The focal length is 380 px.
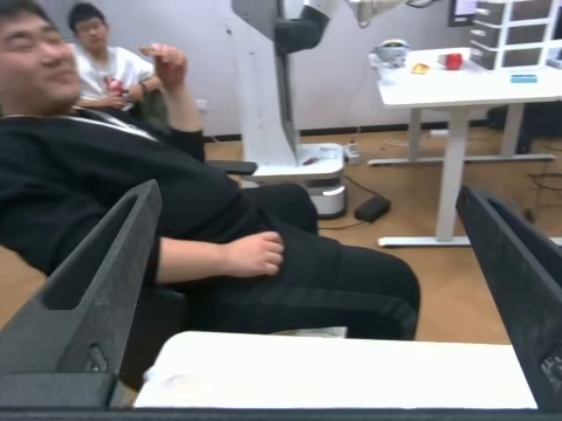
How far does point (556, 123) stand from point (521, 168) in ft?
2.131

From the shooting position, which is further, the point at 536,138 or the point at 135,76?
the point at 536,138

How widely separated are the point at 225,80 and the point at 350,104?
1.074 meters

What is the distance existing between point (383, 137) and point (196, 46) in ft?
5.563

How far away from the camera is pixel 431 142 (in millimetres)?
2912

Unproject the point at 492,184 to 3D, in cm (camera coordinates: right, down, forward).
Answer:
(126.2, -15.8, 224.8)

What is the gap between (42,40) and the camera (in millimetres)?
745

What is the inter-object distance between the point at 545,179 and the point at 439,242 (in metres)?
0.992

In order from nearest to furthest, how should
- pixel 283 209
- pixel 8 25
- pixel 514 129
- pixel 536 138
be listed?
1. pixel 8 25
2. pixel 283 209
3. pixel 514 129
4. pixel 536 138

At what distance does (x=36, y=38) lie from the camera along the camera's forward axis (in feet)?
2.415

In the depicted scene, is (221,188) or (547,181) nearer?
(221,188)

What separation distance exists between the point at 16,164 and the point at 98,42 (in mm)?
1630

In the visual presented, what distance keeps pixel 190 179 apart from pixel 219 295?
266 mm

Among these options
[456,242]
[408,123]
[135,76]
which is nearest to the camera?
[456,242]

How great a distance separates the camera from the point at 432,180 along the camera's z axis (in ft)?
7.719

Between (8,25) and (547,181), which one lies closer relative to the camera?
(8,25)

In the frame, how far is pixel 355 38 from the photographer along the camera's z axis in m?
2.895

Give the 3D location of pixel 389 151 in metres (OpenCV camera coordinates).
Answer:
(0.820, -0.447, 2.859)

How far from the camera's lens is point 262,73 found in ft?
5.894

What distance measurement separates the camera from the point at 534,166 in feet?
7.817

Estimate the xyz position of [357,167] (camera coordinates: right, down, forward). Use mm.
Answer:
(534, -298, 2634)

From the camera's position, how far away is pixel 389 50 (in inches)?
82.36

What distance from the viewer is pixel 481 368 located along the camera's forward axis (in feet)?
1.458
